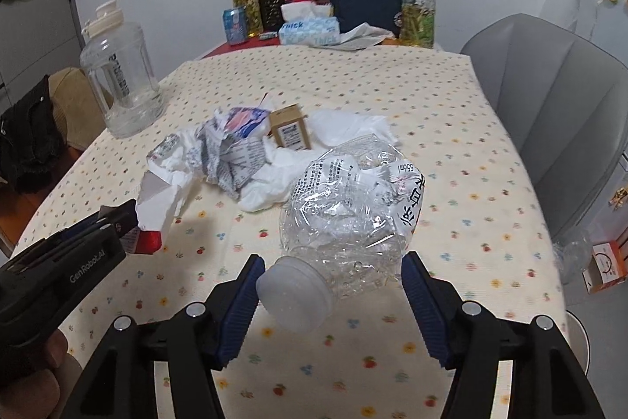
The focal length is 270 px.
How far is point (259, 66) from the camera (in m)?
0.49
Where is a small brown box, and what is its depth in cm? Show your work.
Pixel: (289, 130)
Edge pixels: (272, 134), (305, 125)
Span in pixels = √((305 - 272)² + (134 - 125)²) = 34 px
Actual span ≈ 3.1 cm
Distance = focal length · actual span / span in pixels = 270 · 3.1 / 34 = 24.6 cm
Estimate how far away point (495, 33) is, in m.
0.50
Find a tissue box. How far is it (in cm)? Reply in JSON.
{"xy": [315, 31], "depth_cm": 53.0}
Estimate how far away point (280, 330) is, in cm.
15.1
